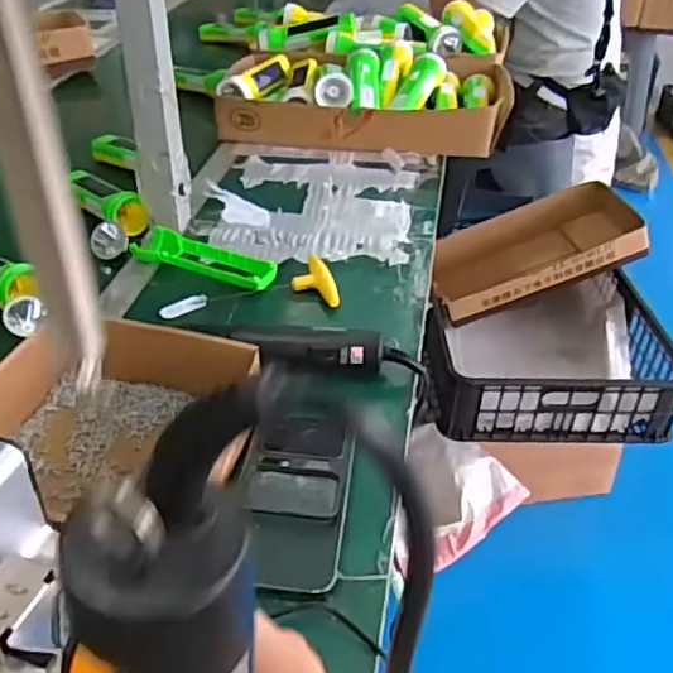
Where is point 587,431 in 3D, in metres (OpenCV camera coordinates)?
(0.411, 0.155, 1.220)

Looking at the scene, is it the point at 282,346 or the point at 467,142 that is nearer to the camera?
the point at 282,346

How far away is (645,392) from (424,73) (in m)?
0.605

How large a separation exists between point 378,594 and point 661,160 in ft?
8.408

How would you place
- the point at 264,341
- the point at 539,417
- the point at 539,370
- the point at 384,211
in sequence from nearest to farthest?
the point at 264,341 < the point at 384,211 < the point at 539,417 < the point at 539,370

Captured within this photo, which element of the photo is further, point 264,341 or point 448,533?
point 448,533

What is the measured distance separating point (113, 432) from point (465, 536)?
0.852m

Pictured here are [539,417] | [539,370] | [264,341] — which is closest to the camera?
[264,341]

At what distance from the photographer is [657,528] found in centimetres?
152.7

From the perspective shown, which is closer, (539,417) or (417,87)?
(417,87)

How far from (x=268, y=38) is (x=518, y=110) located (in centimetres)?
70.9

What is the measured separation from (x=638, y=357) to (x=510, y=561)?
594mm

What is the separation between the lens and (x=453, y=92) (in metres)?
1.106

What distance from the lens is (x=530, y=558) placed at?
5.422 ft

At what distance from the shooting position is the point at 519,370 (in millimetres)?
1350

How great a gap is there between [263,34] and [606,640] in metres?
1.374

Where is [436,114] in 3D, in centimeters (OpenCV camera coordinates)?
(13.7, -30.6, 101.6)

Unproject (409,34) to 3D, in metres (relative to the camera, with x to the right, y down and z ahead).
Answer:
(0.121, -0.502, 1.223)

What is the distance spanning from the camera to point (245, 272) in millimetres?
775

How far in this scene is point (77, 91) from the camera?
1.494 metres

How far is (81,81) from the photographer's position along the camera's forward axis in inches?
58.50

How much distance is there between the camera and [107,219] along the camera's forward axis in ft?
2.805

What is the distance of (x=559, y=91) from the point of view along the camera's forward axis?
165.9 centimetres
